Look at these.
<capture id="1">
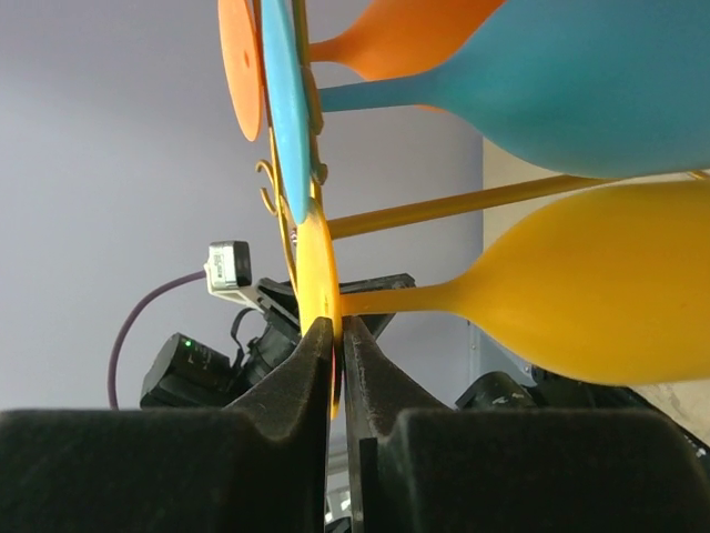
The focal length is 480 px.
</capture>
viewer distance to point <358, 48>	240 millimetres
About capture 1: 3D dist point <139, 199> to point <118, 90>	137 millimetres
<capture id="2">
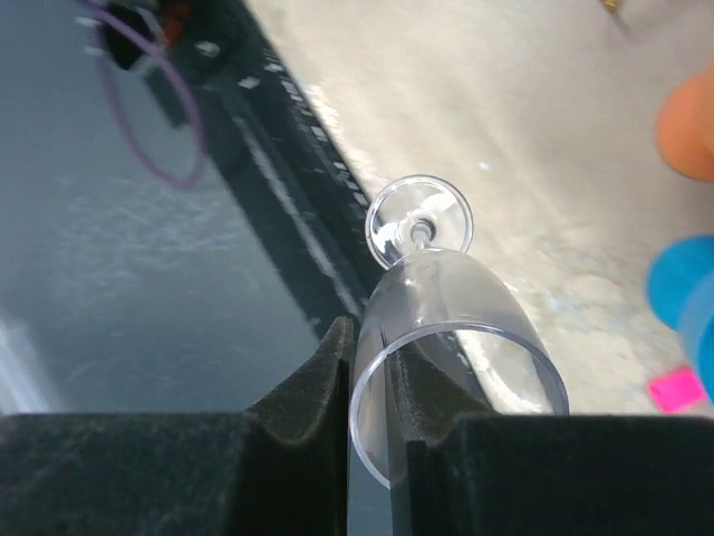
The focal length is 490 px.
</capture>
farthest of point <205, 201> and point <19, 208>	point <19, 208>
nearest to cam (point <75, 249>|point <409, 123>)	point <409, 123>
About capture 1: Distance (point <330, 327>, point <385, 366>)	35 millimetres
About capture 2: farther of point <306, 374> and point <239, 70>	point <239, 70>
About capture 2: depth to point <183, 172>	493 millimetres
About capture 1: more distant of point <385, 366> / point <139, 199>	point <139, 199>
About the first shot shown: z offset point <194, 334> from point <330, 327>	593 millimetres
